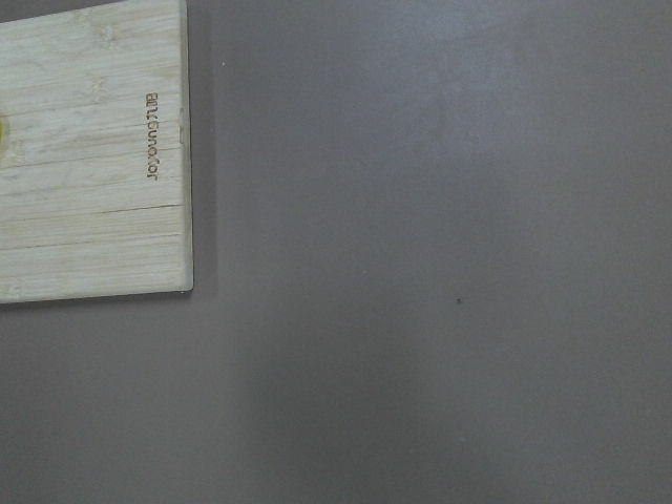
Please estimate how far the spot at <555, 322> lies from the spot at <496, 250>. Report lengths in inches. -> Approximately 2.5in.
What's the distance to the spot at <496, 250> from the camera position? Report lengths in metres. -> Approximately 0.345m.
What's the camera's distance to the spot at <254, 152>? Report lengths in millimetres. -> Approximately 381mm.
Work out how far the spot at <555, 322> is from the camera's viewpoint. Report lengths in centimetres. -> Approximately 33.3cm.
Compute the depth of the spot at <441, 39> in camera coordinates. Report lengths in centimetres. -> Approximately 36.6cm.
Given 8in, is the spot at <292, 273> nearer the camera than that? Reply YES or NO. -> NO.
